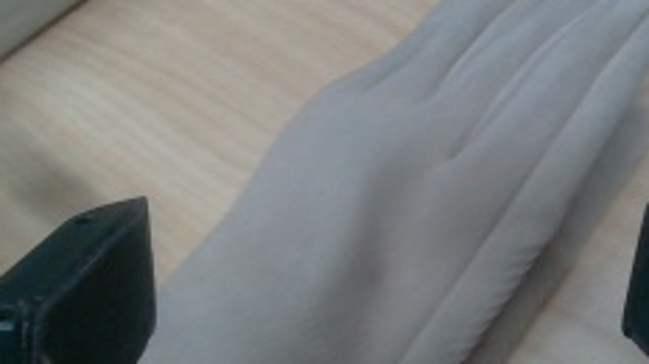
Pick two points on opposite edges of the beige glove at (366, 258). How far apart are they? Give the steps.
Real size: about 7.6 cm
Edge pixels: (254, 174), (474, 339)
Size in pixels = sqrt((474 - 254)^2 + (339 - 174)^2) = 275 px
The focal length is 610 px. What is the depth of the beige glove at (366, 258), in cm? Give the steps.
Distance from the camera = focal length * real size / size in pixels = 610 * 7.6 / 275 = 16.9 cm
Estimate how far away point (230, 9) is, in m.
0.285
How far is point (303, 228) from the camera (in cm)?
16.4
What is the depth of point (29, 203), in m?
0.239
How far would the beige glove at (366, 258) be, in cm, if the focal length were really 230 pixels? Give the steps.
Distance from the camera = focal length * real size / size in pixels = 230 * 7.6 / 275 = 6.4 cm
